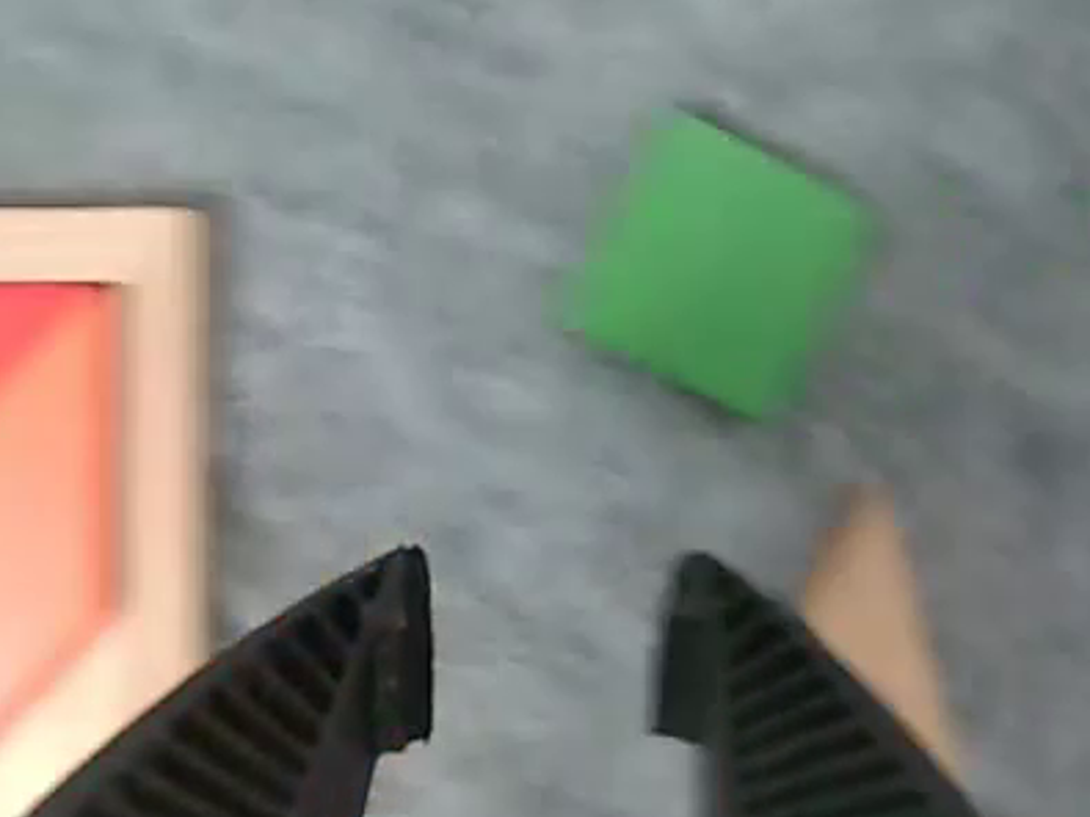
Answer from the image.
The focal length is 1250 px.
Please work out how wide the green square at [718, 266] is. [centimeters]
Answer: 3.8 centimeters
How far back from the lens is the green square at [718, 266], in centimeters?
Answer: 18.7 centimeters
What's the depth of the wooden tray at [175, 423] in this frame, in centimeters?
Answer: 18.0 centimeters
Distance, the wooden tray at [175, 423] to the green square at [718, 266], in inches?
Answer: 3.3 inches
